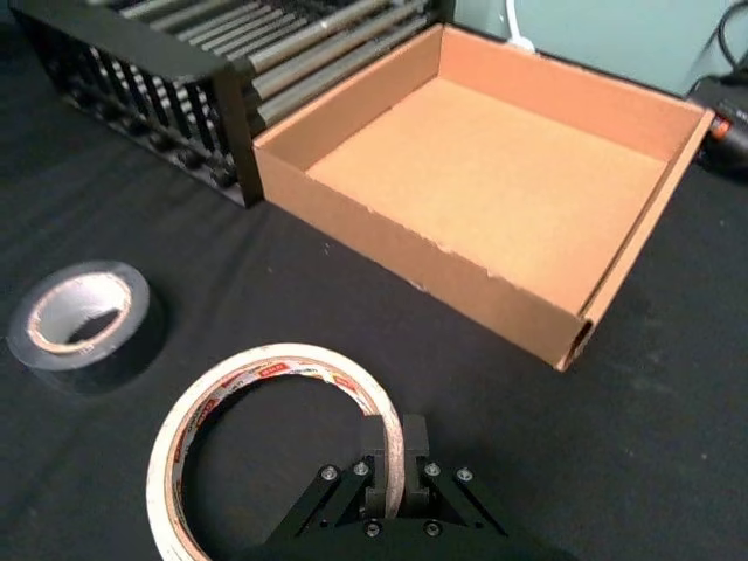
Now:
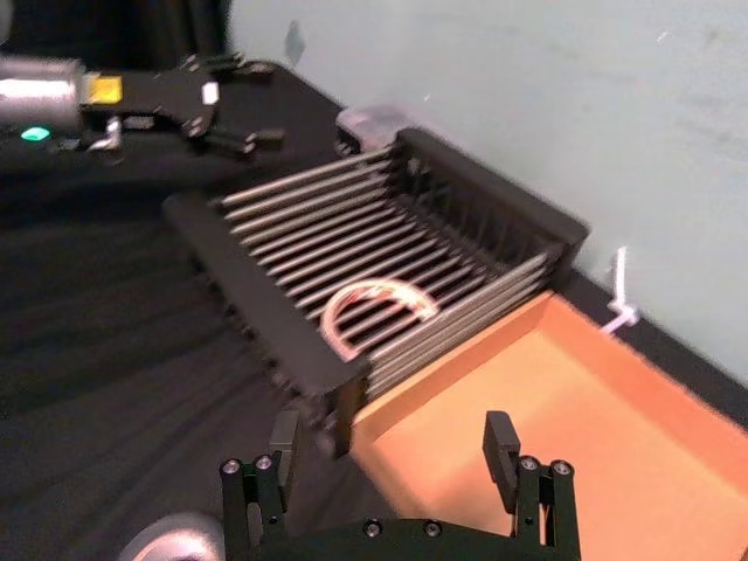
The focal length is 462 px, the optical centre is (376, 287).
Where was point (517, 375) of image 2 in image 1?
[425, 110]
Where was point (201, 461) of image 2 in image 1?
[107, 238]
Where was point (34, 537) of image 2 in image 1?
out of view
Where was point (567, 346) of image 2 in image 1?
[471, 80]
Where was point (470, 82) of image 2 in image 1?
out of view
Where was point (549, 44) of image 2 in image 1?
out of view
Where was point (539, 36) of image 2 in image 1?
out of view
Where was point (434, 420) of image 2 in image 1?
[348, 157]
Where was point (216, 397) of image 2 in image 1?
[111, 188]
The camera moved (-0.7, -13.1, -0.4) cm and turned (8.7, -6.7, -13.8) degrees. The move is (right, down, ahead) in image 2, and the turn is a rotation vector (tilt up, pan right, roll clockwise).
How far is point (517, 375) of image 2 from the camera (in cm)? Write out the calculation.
Match in image 1: (425, 110)
Lens distortion: small
Corrected for the turn = (425, 110) rotated by (-8.7, 6.7, 13.8) degrees = (509, 205)
Disparity in y = 205 - 375 = -170 px
Pixels from centre = 205 - 287 = -82 px
Depth = (focal length * move down - pixels from centre * move ahead) / disparity = (462 * (-13.1) - (-82) * (-0.4)) / (-170) = (-6052.2 - 32.8) / (-170) = -6085 / (-170) = 35.8 cm
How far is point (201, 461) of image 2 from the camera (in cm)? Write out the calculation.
Match in image 1: (107, 238)
Lens distortion: small
Corrected for the turn = (107, 238) rotated by (-8.7, 6.7, 13.8) degrees = (187, 256)
Disparity in y = 256 - 461 = -205 px
Pixels from centre = 256 - 287 = -31 px
Depth = (focal length * move down - pixels from centre * move ahead) / disparity = (462 * (-13.1) - (-31) * (-0.4)) / (-205) = (-6052.2 - 12.4) / (-205) = -6064.6 / (-205) = 29.6 cm
